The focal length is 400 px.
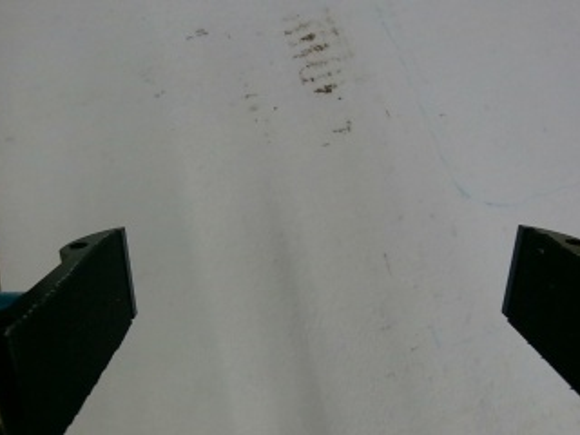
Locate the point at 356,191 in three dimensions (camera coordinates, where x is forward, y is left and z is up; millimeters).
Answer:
(266, -44, 18)

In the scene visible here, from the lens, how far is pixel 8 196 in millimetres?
250

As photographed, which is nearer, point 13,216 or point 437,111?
point 13,216

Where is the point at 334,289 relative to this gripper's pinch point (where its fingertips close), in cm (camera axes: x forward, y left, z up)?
(13.5, -2.3, -3.8)

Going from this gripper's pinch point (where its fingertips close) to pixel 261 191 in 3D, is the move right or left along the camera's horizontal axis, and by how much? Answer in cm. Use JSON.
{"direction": "left", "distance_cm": 2.3}

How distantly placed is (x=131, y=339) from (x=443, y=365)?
18.8 cm

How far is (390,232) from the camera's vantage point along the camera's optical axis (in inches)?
10.24

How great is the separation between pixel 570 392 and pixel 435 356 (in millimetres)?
82

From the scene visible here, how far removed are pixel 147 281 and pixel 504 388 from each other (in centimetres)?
22.6

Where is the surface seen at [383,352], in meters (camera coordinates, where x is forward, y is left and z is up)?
(0.240, -0.056, -0.082)

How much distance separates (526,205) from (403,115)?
103 mm

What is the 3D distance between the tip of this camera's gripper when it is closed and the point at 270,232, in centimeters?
14.3

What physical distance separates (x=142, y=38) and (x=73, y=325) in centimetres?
27.2

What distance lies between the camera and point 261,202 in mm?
260

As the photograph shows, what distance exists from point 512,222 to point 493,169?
3.8 cm

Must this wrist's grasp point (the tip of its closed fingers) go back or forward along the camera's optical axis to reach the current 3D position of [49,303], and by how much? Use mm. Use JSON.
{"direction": "back", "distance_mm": 47}

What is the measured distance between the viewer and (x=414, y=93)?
0.946 feet

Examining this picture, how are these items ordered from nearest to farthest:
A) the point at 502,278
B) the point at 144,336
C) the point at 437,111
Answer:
1. the point at 144,336
2. the point at 502,278
3. the point at 437,111

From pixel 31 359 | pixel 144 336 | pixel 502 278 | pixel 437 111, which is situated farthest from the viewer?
pixel 437 111

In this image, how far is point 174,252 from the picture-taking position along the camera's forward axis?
9.74 inches

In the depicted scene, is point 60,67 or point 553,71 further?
point 553,71

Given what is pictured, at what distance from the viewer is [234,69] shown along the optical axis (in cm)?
28.4

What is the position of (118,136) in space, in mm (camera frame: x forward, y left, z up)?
(265, 118, 55)

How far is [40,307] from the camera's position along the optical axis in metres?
0.063

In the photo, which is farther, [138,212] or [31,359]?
[138,212]

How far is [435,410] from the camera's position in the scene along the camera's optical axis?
0.233 m

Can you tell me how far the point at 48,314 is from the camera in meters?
0.065
